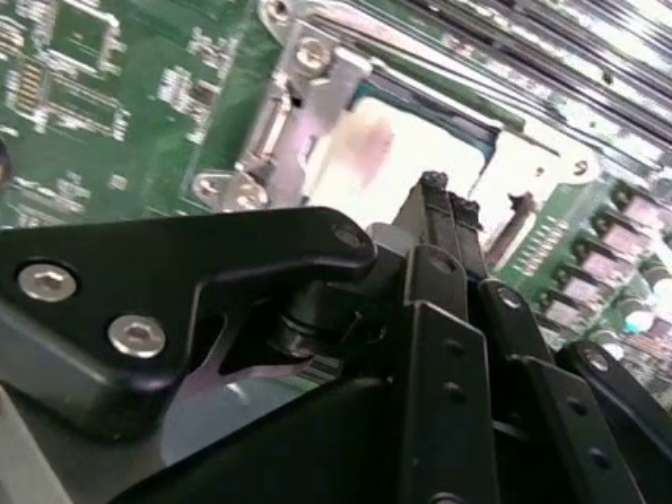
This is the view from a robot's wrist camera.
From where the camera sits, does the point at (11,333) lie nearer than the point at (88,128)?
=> Yes
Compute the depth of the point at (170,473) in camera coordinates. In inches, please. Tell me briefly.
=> Estimated at 2.5 inches.
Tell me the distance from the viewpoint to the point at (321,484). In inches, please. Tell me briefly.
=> Around 2.7 inches.
